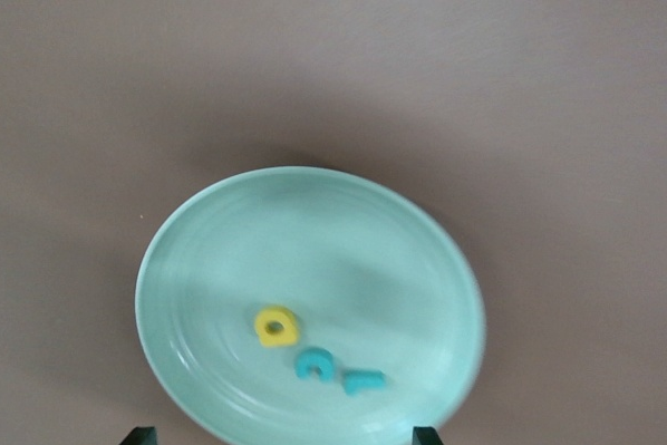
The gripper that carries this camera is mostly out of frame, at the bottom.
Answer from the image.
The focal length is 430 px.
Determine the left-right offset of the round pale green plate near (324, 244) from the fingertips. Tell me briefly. 1.6 cm to the right, more or less.
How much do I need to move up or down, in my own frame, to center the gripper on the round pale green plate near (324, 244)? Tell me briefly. Should be 7.0 cm up.
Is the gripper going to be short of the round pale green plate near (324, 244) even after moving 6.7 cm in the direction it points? Yes.
